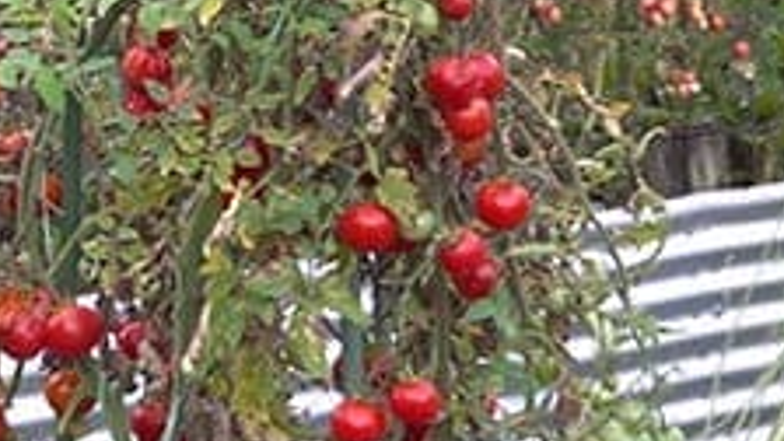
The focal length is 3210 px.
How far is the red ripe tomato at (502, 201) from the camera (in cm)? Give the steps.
Opposite edges: (473, 202), (532, 202)
Physical size ≈ 4.5 cm
Size in pixels = 532 - 473 = 59 px
Depth = focal length × physical size / size in pixels = 3210 × 4.5 / 59 = 244.8 cm
